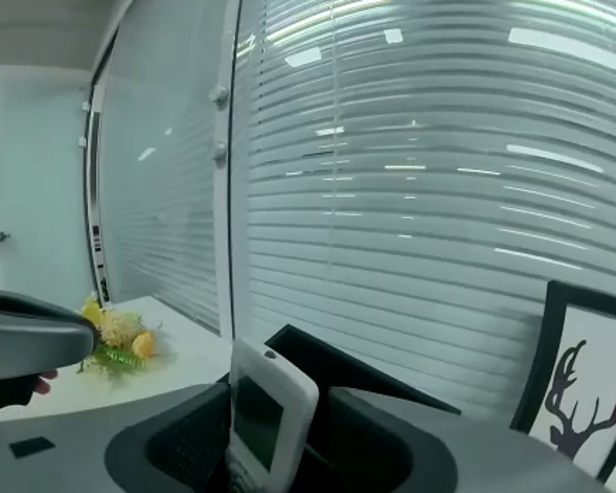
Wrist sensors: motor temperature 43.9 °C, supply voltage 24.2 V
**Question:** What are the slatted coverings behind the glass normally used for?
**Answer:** Blocking light and giving privacy

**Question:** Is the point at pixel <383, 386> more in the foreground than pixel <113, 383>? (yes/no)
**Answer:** Yes

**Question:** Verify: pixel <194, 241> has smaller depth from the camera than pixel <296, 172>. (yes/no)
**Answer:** No

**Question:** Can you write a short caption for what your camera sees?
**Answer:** A gripper holds a pale handheld device in an office-like room with glass walls and blinds.

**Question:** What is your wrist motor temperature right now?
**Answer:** My wrist motor temperature is 43.9 °C.

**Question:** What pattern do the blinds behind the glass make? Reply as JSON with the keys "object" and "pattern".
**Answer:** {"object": "blinds", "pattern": "horizontal stripes"}

